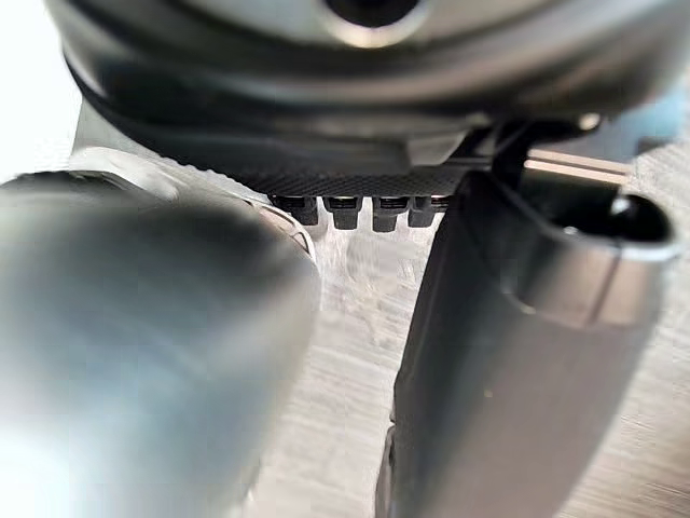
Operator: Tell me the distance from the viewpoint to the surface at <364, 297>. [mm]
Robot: 632 mm.
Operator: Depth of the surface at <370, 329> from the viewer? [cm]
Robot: 64.7 cm.
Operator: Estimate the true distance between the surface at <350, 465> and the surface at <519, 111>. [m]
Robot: 0.806 m.
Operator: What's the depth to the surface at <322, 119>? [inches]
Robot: 1.8 in.
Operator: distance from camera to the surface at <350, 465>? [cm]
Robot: 71.4 cm.
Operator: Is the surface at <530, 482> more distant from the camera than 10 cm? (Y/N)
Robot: N.
